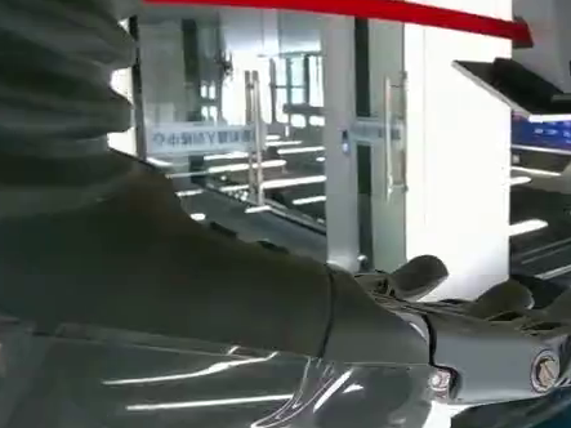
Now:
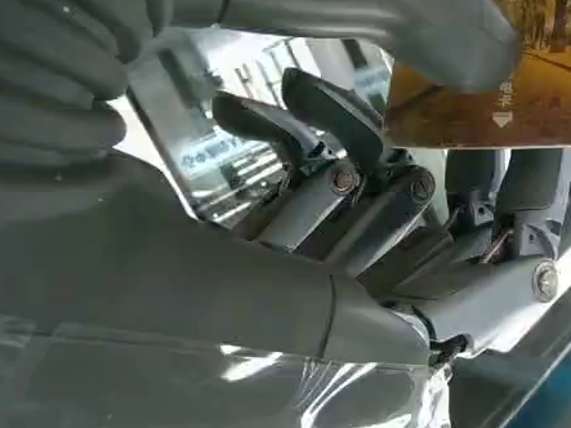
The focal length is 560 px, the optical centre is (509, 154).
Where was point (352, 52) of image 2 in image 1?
[360, 94]
